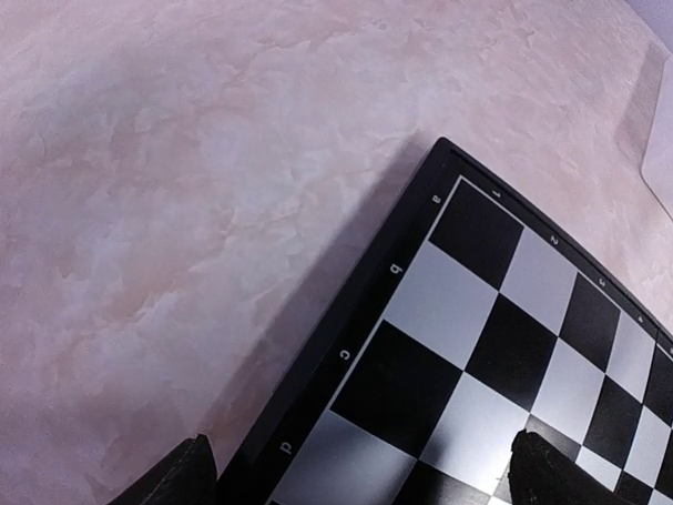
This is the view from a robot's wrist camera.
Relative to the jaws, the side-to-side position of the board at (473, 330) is 4 centimeters right.
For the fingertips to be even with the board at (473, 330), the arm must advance 4 centimeters.
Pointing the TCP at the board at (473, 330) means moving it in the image up.
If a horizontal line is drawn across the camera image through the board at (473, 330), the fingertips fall below it.
